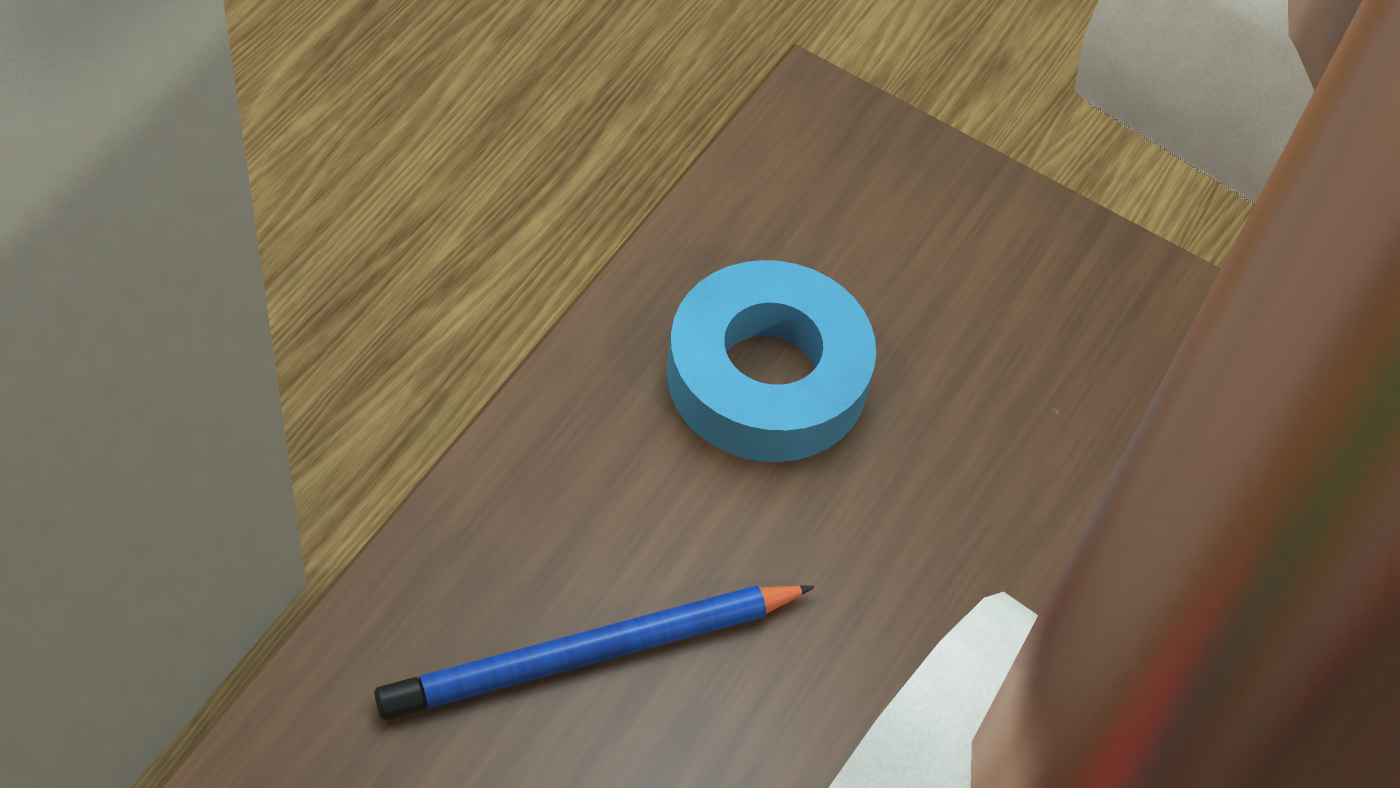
Query: What's the 3D distance the spot at column 647, row 192 to the pen seen at column 580, row 649 in cm?
Result: About 108.6 cm
Query: Estimate, in the real 3D scene, the distance from the spot at column 768, row 455 to the spot at column 824, row 307. Give it in cm.
Result: About 5.3 cm
Query: Say whether the spot at column 768, row 455 sits closer to the lens than the spot at column 647, row 192 does. Return a boolean.
Result: True
Query: Depth to the spot at column 824, row 307, please. Give it in cm.
Result: About 71.9 cm
